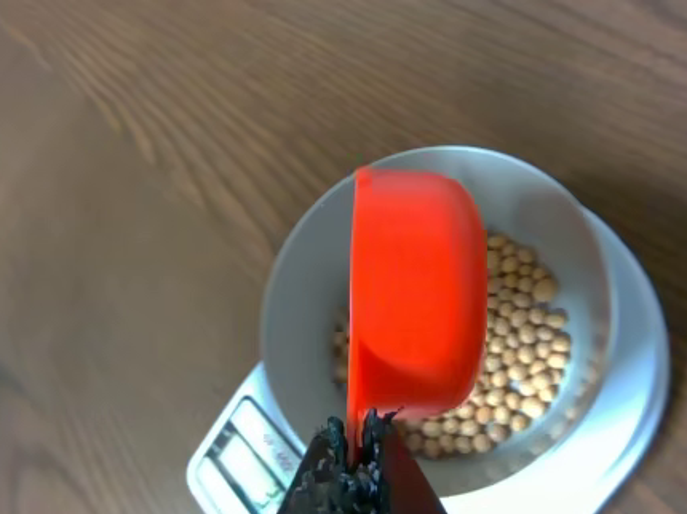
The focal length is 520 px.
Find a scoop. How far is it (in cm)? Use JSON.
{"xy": [419, 232], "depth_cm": 10.4}
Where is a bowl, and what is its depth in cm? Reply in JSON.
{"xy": [529, 209], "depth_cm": 17.9}
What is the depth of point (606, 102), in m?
0.250
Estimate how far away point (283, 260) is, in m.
0.201
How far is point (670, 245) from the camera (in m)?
0.219
